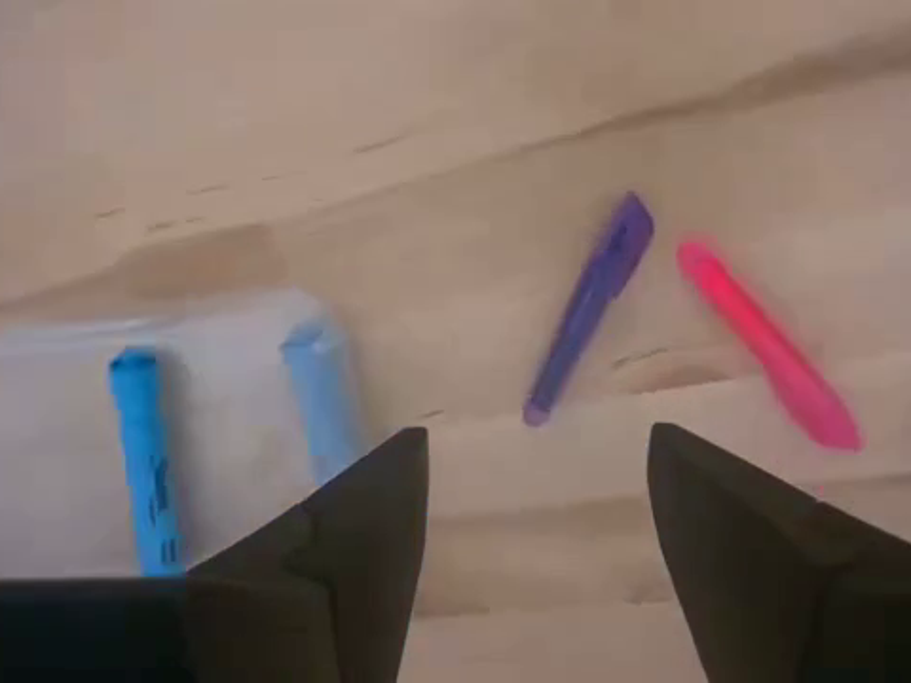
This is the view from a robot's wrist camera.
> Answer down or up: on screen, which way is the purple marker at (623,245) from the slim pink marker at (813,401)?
up
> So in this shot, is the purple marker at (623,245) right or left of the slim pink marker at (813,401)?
left
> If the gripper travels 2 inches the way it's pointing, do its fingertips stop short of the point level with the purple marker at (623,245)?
yes
